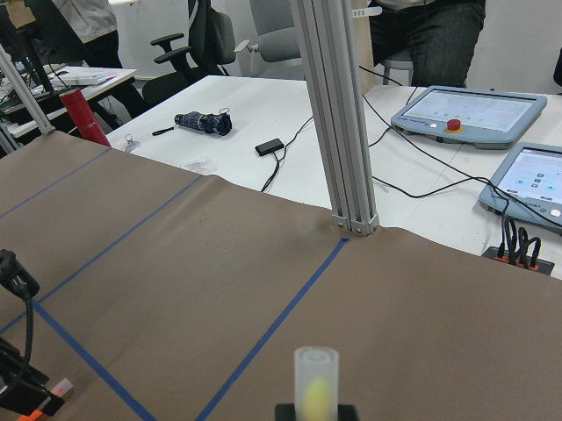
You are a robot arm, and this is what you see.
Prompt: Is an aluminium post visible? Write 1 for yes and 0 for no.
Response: 1

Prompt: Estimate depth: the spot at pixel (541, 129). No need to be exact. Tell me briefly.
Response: Relative to the camera, the spot at pixel (541, 129) sits at a depth of 35 inches.

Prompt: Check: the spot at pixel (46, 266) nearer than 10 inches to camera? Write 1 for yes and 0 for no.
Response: 0

